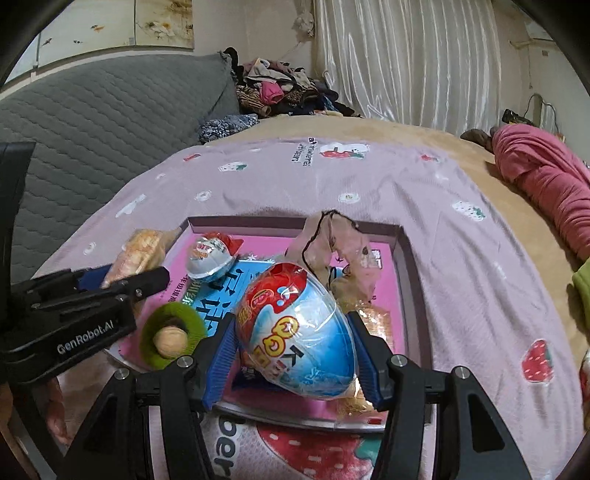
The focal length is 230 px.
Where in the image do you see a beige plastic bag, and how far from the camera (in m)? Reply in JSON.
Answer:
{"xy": [339, 251], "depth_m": 0.204}

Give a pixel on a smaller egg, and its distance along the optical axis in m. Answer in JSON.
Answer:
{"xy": [208, 254], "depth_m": 0.224}

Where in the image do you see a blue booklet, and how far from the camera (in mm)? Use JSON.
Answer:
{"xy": [214, 299], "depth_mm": 236}

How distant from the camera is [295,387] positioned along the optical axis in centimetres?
8.2

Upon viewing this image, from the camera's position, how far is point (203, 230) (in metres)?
0.320

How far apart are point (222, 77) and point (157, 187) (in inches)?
45.82

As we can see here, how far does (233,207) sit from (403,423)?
0.366 metres

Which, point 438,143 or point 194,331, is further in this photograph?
point 438,143

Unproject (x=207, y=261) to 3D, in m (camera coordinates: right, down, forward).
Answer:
(-0.089, 0.004, 0.223)

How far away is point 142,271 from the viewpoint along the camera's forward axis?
13.5 centimetres

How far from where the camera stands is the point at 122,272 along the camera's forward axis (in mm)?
134

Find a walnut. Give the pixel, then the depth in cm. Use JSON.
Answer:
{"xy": [171, 338], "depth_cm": 17.5}

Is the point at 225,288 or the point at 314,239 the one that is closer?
the point at 314,239

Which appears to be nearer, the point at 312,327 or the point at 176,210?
the point at 312,327

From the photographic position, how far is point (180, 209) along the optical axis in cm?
38.6

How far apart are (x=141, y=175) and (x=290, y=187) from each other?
51.7cm

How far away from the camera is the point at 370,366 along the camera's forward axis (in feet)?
0.236

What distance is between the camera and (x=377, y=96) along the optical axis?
169.7 centimetres

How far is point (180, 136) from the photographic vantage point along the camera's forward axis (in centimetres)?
84.1

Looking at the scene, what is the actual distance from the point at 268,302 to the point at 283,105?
66.77 inches

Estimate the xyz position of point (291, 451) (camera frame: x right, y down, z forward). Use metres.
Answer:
(-0.001, 0.144, 0.123)
